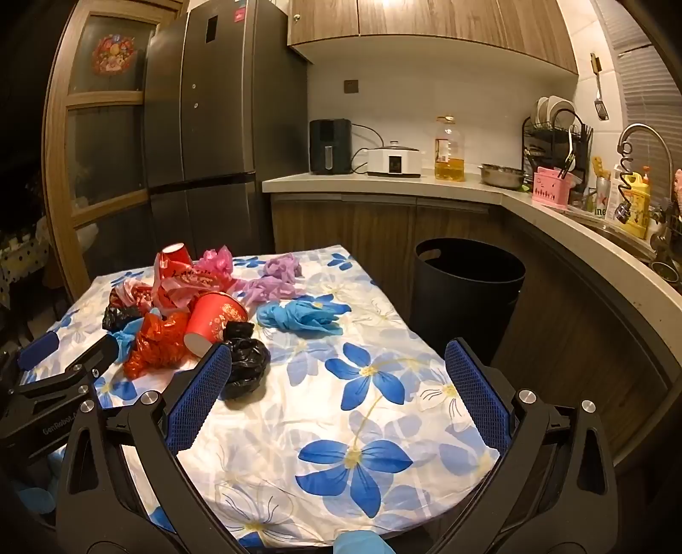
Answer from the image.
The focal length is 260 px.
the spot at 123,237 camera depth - 106.1 cm
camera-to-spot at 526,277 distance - 63.0 cm
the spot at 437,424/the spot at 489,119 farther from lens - the spot at 489,119
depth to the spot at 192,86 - 78.3 cm
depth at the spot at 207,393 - 8.3 cm
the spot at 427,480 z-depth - 16.7 cm
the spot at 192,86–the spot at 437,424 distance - 133.6 cm
